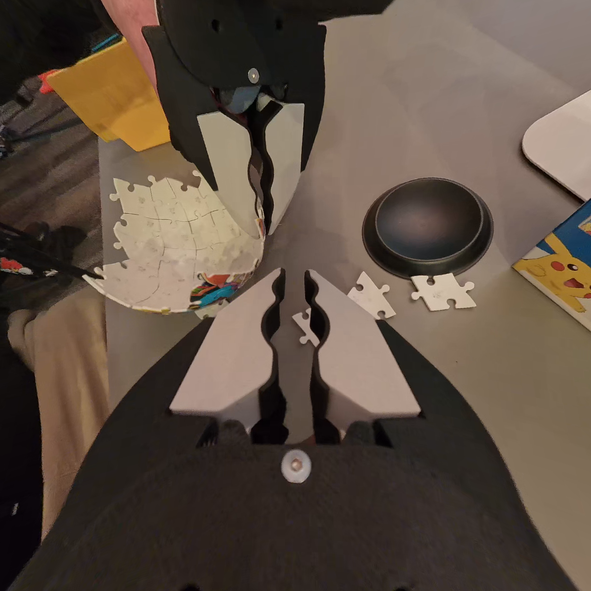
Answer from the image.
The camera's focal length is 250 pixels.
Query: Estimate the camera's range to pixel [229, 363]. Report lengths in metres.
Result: 0.076 m.
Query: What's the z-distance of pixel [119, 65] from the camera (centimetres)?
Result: 24.2 cm.
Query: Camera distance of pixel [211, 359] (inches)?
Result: 3.1 in.
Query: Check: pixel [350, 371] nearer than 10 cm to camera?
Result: Yes.
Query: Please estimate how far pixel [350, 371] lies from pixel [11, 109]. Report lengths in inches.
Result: 162.9 in.
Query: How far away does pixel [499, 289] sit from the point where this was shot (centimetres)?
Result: 16.5 cm.
